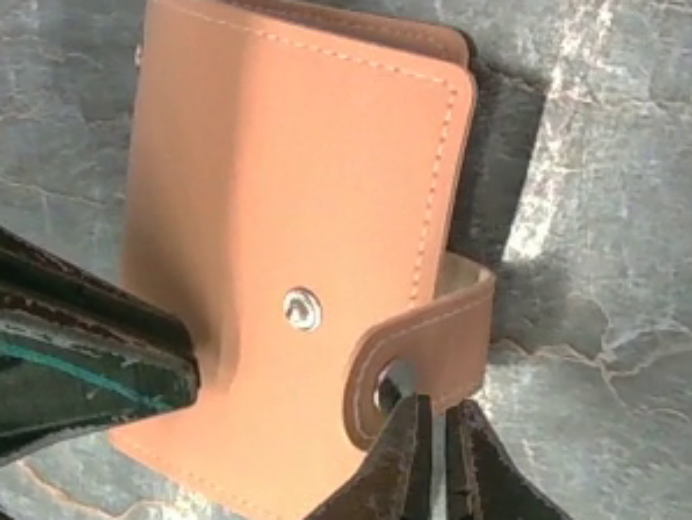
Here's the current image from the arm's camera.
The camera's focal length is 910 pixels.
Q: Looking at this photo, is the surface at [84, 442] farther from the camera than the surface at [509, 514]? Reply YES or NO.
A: YES.
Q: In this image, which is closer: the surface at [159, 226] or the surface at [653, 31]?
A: The surface at [653, 31].
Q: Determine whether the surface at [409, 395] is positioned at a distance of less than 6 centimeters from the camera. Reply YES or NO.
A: NO.
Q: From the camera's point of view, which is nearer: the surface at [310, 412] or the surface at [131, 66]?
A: The surface at [310, 412].
